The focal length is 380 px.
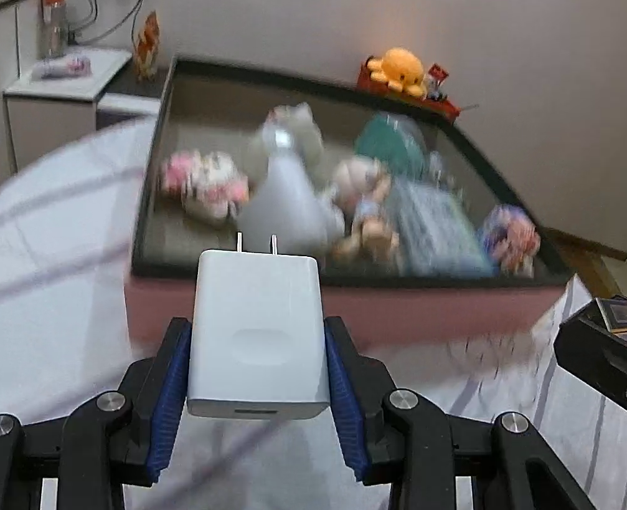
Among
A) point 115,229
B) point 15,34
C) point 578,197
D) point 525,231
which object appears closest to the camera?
point 115,229

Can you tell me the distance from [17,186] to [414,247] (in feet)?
0.898

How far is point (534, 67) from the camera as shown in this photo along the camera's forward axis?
1311 mm

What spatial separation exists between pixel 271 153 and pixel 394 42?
123.7 centimetres

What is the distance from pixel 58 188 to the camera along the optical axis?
0.213 m

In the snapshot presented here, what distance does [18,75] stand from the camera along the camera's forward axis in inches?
31.32

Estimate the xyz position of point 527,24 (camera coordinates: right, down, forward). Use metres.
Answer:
(0.915, -0.887, 1.167)

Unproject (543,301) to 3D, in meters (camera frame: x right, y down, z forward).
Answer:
(0.166, 0.035, 0.237)

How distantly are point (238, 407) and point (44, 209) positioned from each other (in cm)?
19.1

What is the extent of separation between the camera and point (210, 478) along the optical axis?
13.6cm

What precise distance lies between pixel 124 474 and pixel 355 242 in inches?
7.59

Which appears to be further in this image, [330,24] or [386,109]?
[330,24]

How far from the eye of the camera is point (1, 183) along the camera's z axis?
0.863 meters

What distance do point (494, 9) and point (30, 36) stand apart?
1.631 meters

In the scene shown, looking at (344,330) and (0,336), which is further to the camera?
(0,336)

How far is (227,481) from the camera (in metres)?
0.137

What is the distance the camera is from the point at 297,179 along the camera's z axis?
20.3 centimetres

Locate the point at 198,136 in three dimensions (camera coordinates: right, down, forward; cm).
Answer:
(-9.5, -9.9, 30.0)

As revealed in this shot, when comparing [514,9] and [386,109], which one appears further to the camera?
[514,9]

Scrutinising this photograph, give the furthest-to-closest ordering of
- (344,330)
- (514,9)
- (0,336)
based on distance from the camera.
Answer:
(514,9)
(0,336)
(344,330)

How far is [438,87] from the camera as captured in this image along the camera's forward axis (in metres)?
1.352

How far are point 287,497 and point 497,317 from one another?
16.7 cm

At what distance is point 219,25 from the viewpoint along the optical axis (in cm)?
108.3
